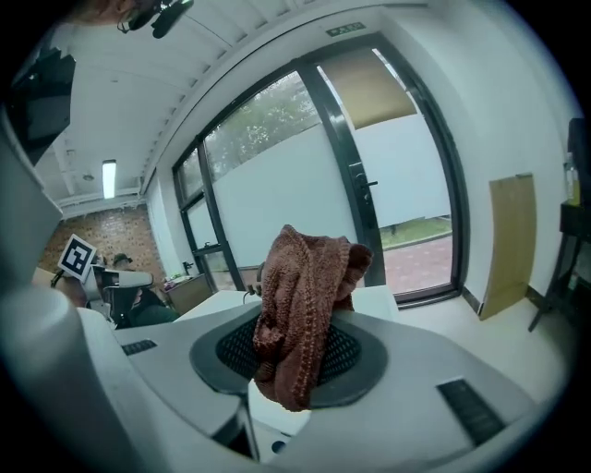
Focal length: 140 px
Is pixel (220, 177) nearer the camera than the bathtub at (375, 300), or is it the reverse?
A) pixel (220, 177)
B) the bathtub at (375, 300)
B)
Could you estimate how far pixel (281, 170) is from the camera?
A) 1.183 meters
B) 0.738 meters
A)
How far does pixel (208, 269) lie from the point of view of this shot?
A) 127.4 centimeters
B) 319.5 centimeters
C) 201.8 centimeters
C)
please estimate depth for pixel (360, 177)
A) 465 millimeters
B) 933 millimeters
B)
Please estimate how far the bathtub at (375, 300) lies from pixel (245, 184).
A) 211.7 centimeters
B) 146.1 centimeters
B)
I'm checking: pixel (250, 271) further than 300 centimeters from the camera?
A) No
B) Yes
A)
